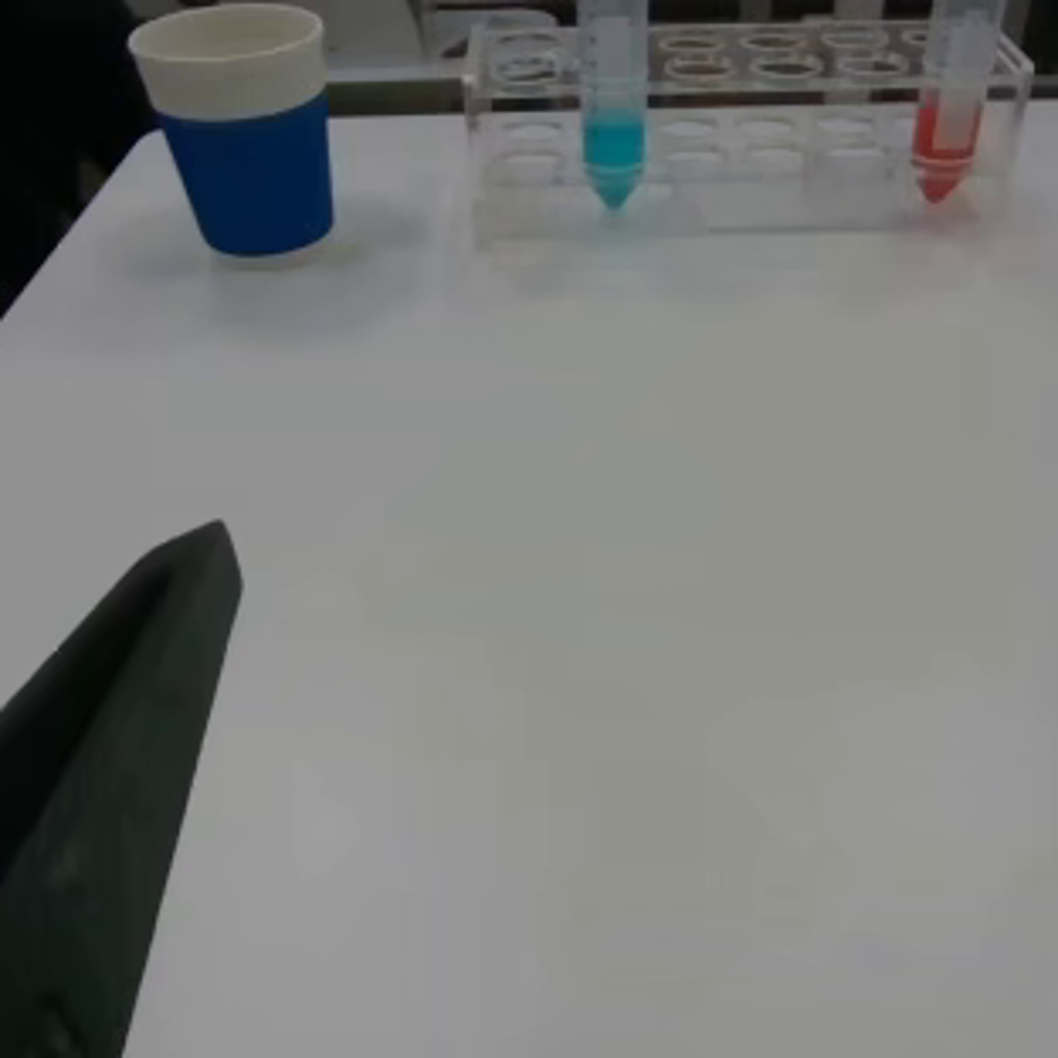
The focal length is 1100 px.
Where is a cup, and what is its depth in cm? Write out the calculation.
Position in the image: (235, 72)
Endpoints: (166, 137), (328, 127)
Apparent span = √((328 − 166)² + (137 − 127)²) = 162 px
Real span ≈ 6.5 cm
Depth = focal length × real span ÷ apparent span = 1100 × 6.5 ÷ 162 = 44.1 cm
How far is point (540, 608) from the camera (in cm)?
32.3
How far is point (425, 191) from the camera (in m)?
0.539
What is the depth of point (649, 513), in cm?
35.5
